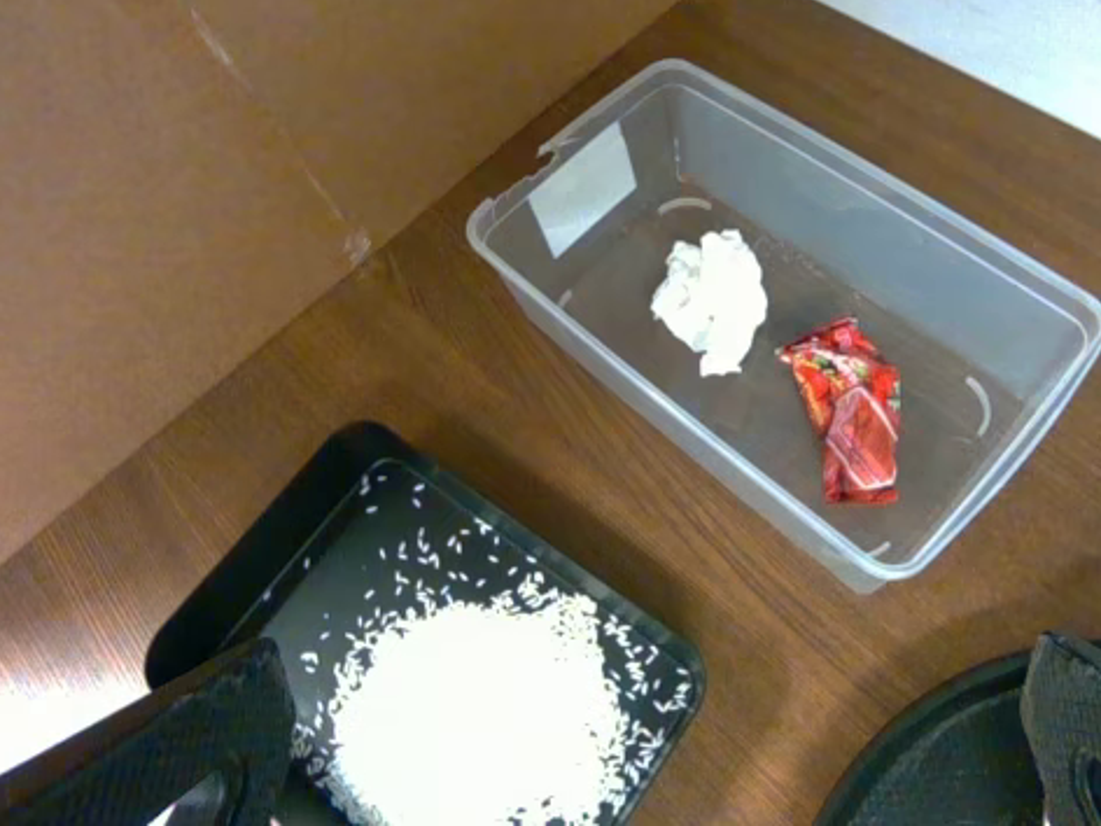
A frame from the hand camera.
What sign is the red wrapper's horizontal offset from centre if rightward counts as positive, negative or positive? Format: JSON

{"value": "positive"}

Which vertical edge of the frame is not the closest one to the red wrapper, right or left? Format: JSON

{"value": "left"}

